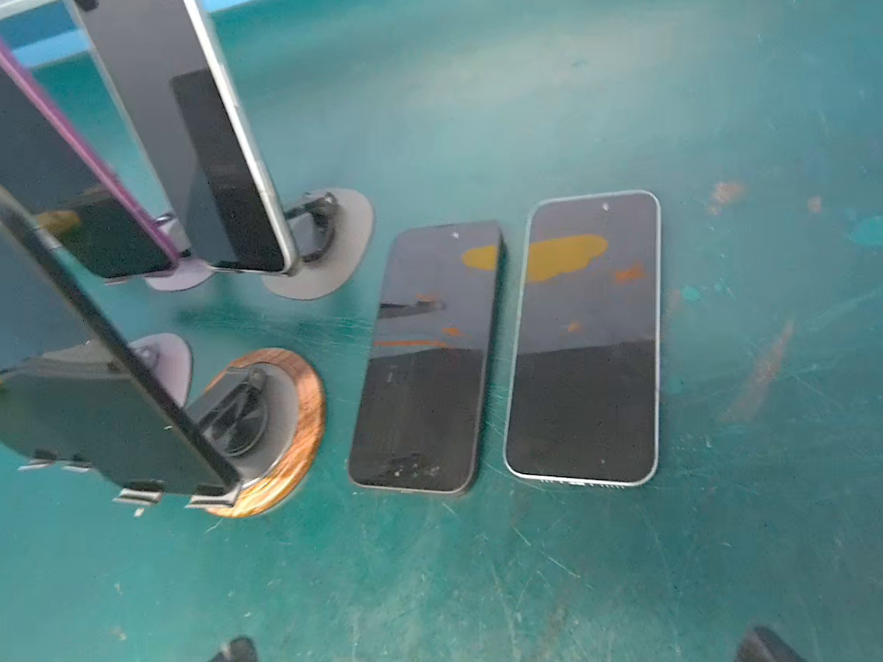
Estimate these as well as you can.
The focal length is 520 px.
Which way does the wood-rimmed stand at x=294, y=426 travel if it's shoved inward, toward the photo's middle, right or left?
right
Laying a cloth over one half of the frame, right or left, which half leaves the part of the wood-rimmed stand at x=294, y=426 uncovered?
right
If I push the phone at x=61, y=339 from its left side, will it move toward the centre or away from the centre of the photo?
toward the centre
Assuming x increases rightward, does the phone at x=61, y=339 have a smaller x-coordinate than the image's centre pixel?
yes
